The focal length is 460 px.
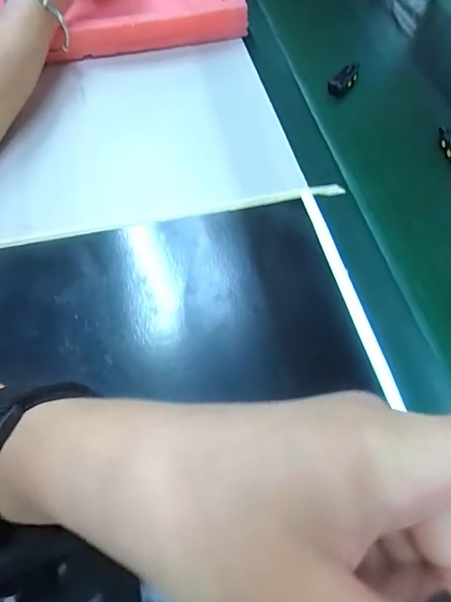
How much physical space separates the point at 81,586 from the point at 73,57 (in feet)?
1.71

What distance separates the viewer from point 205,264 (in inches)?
14.03

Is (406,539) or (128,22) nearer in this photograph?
(406,539)

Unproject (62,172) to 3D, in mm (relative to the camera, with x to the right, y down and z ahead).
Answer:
(-154, -123, 440)

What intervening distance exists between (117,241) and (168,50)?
288mm

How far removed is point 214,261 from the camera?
1.172ft

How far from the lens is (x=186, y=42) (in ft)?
1.72

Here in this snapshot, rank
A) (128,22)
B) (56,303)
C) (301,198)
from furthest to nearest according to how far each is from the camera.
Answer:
(128,22) > (301,198) > (56,303)

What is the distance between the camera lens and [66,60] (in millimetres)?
509

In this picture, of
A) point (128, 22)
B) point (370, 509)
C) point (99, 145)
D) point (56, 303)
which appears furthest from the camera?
point (128, 22)

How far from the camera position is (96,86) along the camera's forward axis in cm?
47.4

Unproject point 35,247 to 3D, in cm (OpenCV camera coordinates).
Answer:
(-15.2, -4.3, 37.2)

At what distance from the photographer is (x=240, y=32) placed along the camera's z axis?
0.53m

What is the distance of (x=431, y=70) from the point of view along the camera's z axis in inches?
37.19

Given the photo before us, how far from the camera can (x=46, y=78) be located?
0.51 meters

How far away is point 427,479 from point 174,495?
5.5cm

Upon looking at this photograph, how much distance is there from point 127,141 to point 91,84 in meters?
0.08

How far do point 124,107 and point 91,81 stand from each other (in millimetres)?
69

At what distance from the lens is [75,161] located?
442 mm

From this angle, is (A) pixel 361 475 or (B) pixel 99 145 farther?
(B) pixel 99 145

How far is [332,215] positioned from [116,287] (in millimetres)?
266

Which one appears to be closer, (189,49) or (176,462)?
(176,462)

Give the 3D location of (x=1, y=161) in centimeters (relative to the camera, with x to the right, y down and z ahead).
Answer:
(-20.4, -12.8, 42.3)
